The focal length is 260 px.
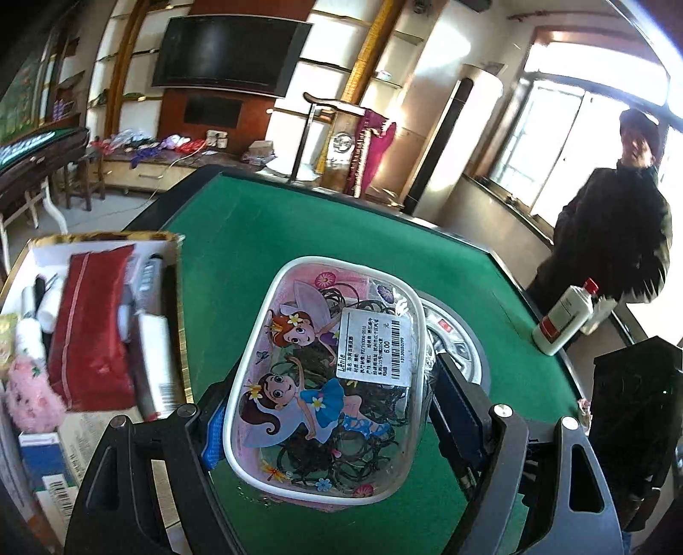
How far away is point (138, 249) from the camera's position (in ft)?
0.727

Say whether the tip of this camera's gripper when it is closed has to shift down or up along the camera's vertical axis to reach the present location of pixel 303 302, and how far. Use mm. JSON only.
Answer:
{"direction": "up", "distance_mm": 29}

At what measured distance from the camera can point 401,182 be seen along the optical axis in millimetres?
2110

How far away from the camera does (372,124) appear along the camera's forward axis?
3.338 ft

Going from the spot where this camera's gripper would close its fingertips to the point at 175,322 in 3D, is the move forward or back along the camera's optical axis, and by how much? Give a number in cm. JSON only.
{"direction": "forward", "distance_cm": 6.4}

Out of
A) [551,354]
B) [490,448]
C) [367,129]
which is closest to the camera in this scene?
[490,448]

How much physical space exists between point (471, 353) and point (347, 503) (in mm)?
345

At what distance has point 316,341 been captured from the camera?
10.4 cm

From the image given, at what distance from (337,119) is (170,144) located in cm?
158.5

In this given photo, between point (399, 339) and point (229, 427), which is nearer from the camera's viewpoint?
point (229, 427)

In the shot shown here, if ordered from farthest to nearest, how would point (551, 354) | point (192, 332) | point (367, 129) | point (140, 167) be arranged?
point (140, 167), point (367, 129), point (551, 354), point (192, 332)

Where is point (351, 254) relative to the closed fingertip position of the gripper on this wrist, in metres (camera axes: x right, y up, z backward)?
(0.015, 0.094, -0.313)

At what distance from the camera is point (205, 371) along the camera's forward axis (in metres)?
0.208

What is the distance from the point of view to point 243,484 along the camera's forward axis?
0.488ft

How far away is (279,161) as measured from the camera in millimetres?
1860

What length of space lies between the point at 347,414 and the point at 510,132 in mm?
2297

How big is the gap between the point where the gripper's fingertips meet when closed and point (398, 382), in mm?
41

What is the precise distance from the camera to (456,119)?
144.0 centimetres

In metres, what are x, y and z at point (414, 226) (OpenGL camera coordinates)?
(0.188, 0.164, -0.660)

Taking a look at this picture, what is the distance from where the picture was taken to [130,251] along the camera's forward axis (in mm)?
203

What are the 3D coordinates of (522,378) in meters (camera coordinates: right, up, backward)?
(0.305, -0.151, -0.351)

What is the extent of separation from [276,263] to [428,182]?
5.820ft

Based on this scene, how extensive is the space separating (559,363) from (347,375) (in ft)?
2.003

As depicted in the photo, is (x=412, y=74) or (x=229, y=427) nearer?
(x=229, y=427)

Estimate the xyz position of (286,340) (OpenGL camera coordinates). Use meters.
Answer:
(-0.023, -0.021, -0.104)

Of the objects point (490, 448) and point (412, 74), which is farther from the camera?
point (412, 74)
